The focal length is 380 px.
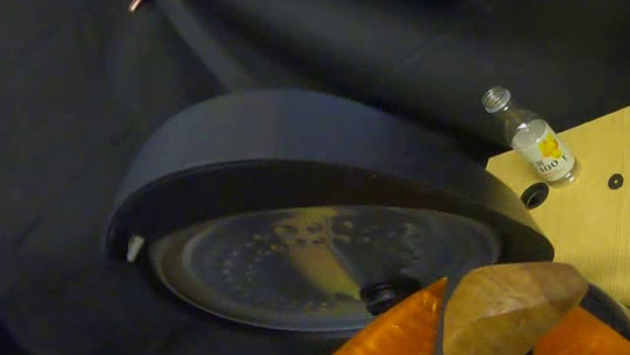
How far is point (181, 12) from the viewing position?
0.987 m

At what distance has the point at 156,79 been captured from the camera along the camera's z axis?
0.967m

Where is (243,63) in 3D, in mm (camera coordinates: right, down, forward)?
(-220, -339, 998)

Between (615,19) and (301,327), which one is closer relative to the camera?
(301,327)

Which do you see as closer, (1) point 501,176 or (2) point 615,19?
(2) point 615,19

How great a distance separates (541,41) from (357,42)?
38.4cm

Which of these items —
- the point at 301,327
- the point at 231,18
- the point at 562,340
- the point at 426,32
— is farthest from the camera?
the point at 231,18

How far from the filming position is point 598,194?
0.440 m

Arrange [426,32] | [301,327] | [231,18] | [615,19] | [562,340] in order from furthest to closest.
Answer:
[231,18] → [426,32] → [615,19] → [301,327] → [562,340]

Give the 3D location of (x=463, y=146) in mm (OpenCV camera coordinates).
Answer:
(345, -81, 818)

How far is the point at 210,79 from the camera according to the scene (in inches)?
40.57

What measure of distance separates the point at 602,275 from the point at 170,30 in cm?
121.4

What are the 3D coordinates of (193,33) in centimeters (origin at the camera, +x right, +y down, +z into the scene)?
(-40.4, -44.2, 101.0)

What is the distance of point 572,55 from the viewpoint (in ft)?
1.640

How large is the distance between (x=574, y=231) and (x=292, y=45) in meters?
0.749

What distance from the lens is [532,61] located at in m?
0.555

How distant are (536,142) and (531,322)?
0.488m

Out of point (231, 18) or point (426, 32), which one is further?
point (231, 18)

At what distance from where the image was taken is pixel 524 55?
55.5 cm

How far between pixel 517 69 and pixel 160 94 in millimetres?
907

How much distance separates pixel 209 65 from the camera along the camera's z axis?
3.374 feet

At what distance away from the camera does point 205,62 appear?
1.027 meters

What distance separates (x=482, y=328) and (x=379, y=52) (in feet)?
2.443
